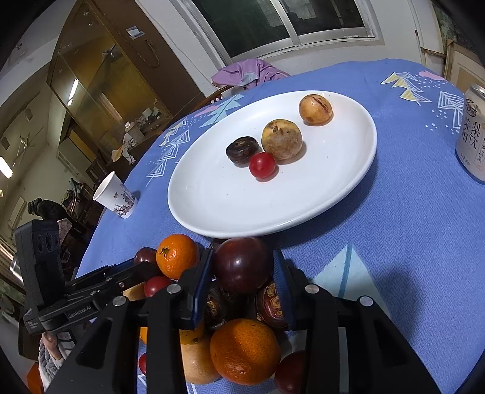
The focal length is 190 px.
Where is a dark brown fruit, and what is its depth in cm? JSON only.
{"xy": [242, 149], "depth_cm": 21.5}
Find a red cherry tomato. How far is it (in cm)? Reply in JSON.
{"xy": [262, 164], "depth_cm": 18.3}
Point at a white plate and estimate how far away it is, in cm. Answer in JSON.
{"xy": [225, 203], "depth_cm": 20.2}
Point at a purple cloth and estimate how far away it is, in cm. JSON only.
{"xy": [251, 72], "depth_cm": 80.3}
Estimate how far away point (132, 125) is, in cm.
106.8
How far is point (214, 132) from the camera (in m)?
0.29
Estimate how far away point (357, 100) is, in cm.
21.9
